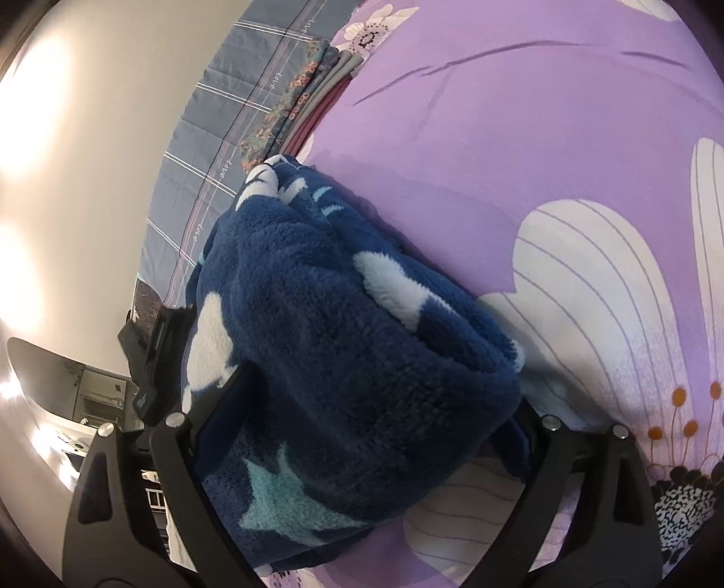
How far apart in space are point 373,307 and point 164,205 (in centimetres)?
120.1

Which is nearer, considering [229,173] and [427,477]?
[427,477]

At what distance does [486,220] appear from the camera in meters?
0.10

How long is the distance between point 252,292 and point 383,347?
52 millimetres

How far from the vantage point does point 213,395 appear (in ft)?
0.27

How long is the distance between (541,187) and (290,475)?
149 millimetres

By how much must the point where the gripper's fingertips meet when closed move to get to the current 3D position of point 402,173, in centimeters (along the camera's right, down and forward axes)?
(2.0, -9.9, 1.4)

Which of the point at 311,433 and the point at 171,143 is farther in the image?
the point at 171,143

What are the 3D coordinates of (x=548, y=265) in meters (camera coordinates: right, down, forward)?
(0.066, -0.007, 0.083)

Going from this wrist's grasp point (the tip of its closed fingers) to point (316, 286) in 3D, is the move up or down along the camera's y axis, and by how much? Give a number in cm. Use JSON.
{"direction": "up", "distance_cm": 3.6}

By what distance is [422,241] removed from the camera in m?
0.13

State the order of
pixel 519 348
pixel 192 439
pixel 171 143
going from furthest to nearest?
pixel 171 143
pixel 519 348
pixel 192 439

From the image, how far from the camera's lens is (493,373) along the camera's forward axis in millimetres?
68

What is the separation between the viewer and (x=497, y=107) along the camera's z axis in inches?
4.01

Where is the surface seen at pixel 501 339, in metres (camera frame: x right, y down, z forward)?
(0.045, 0.018, 0.082)

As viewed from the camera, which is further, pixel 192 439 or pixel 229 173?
pixel 229 173

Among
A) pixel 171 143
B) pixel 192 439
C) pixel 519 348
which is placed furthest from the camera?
pixel 171 143

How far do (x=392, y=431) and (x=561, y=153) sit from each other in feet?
0.39

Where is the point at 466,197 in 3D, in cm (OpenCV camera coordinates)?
(4.5, -3.9, 11.3)

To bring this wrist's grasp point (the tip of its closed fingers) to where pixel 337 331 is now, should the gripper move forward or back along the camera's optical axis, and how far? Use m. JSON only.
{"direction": "back", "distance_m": 0.050}

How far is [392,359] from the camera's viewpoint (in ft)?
0.23

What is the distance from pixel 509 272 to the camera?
0.09 metres

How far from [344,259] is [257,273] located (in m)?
0.03

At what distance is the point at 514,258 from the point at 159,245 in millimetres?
1266

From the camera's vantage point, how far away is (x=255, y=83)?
0.74m

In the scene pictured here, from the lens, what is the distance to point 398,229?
0.14m

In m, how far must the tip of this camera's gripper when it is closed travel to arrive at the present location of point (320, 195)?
0.09
